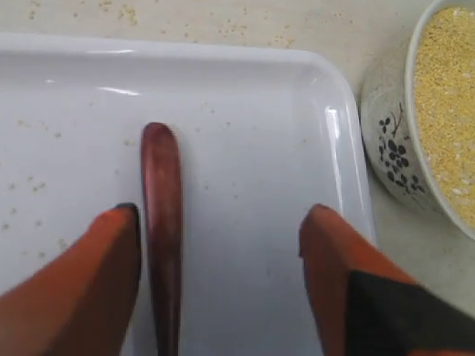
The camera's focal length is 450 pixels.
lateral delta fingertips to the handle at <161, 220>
Looks like 2.4 centimetres left.
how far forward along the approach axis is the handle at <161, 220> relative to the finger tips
About 4.0 centimetres along the axis.
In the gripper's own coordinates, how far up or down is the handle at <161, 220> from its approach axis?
You'd move 2.1 centimetres down.
